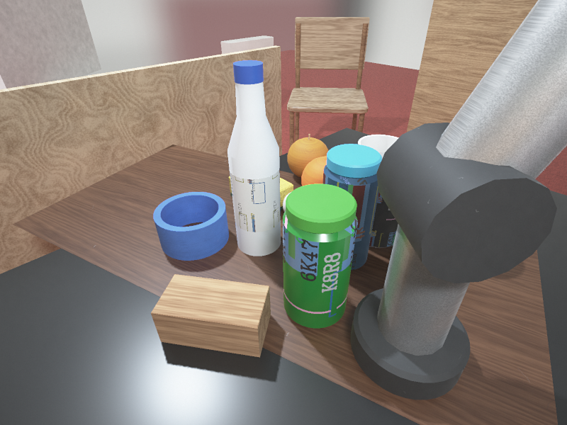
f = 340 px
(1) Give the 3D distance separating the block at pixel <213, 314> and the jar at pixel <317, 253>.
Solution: 11.4 cm
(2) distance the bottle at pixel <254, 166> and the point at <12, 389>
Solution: 30.4 cm
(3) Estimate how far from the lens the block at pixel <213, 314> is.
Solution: 31.1 cm
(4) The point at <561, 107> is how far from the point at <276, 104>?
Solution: 85.0 cm
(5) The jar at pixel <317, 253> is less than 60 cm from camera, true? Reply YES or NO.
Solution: YES
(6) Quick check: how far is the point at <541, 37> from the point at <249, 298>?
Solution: 28.4 cm
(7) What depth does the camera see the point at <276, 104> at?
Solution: 96.5 cm
